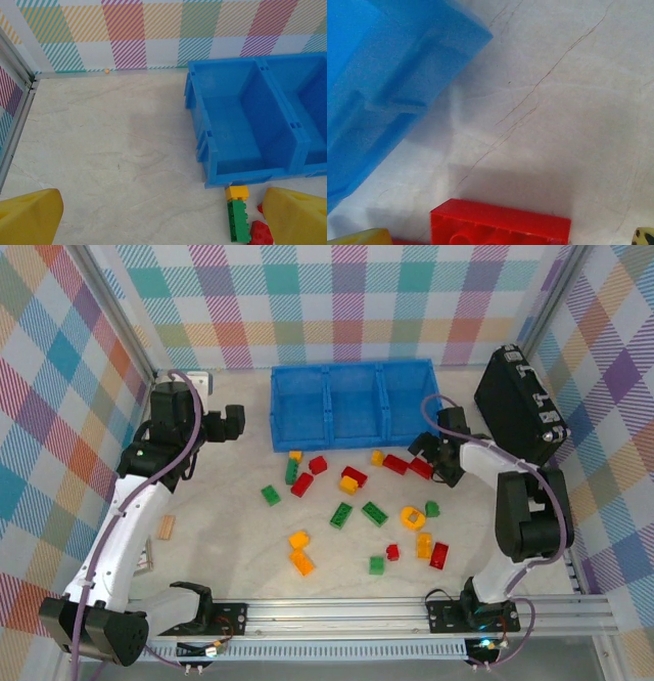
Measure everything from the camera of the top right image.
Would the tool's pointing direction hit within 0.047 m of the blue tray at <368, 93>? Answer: No.
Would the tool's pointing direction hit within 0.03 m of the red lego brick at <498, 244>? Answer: Yes.
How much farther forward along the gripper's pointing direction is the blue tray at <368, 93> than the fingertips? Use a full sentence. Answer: For the fingertips to be even with the blue tray at <368, 93>, the arm must advance 0.6 cm.
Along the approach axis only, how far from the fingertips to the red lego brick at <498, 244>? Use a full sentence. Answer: Projected onto the approach axis, the distance from the fingertips to the red lego brick at <498, 244> comes to 1.0 cm.
